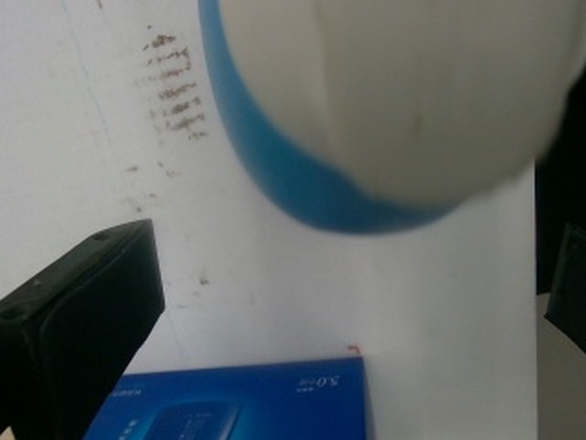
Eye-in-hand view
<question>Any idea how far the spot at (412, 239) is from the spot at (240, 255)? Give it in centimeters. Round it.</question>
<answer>13 cm.</answer>
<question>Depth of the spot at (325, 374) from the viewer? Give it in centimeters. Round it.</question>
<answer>32 cm.</answer>
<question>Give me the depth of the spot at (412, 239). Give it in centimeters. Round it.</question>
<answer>29 cm.</answer>
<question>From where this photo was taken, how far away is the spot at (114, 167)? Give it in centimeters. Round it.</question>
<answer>31 cm.</answer>
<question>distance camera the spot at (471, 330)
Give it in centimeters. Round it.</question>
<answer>31 cm.</answer>
